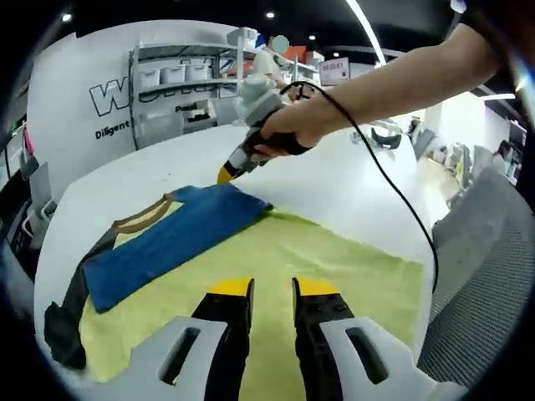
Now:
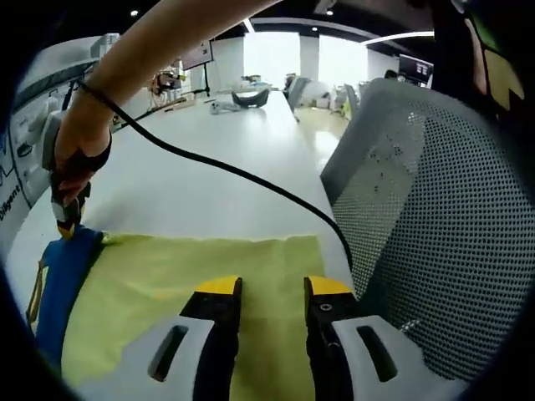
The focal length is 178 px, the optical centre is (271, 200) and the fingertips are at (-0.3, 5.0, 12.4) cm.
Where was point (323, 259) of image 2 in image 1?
[421, 284]
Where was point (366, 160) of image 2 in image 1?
[461, 233]
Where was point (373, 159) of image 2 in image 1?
[467, 232]
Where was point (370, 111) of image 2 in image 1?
[477, 192]
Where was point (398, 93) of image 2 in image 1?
[500, 188]
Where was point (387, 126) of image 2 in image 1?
[484, 211]
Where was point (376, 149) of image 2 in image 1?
[471, 225]
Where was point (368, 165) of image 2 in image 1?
[460, 237]
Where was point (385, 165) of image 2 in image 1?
[472, 240]
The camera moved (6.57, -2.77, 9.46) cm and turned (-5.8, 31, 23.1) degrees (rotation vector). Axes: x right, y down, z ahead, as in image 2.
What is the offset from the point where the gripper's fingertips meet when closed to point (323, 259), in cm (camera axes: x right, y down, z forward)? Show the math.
Match in image 1: (421, 284)
Lens distortion: large, but it has little effect on this depth
Without the rotation = (421, 284) rotated by (5.8, -31, -23.1) degrees = (311, 214)
Shift in y = 214 - 259 = -45 px
Pixels from centre = 214 - 200 = 14 px
Depth = (focal length · move down - pixels from centre · move ahead) / shift = (178 · (-2.77) - 14 · 9.46) / (-45) = (-493.06 - 132.44) / (-45) = -625.5 / (-45) = 13.9 cm
Right of the camera ≈ 4.3 cm
Down from the camera ≈ 5.0 cm
Offset = (right, down, depth) - fingertips = (4.3, 5.0, 13.9) - (-0.3, 5.0, 12.4) = (4.6, 0.0, 1.5) cm
Is that point where the fingertips would close? maybe
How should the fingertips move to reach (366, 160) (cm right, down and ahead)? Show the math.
Match in image 1: (461, 233)
Lens distortion: too large to triangulate
Estimated depth ≈ 19.7 cm
Right of the camera ≈ 11.9 cm
Down from the camera ≈ -4.9 cm
Offset = (right, down, depth) - fingertips = (11.9, -4.9, 19.7) - (-0.3, 5.0, 12.4) = (12.2, -9.9, 7.3) cm
Is that point where the fingertips would close? no
